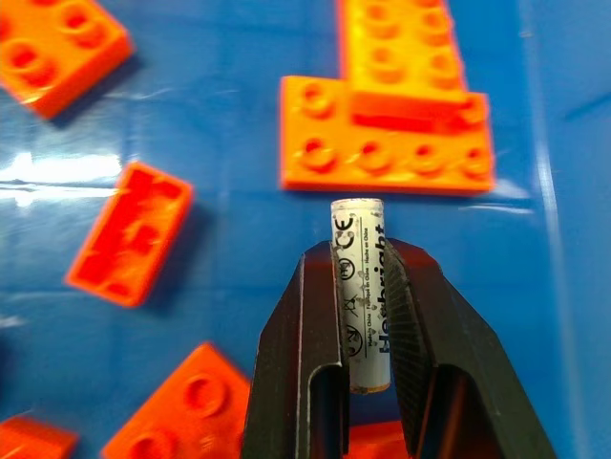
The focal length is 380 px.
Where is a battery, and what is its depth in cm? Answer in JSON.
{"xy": [357, 219], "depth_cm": 9.5}
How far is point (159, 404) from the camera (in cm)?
8.6
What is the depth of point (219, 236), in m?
0.105
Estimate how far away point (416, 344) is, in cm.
6.5
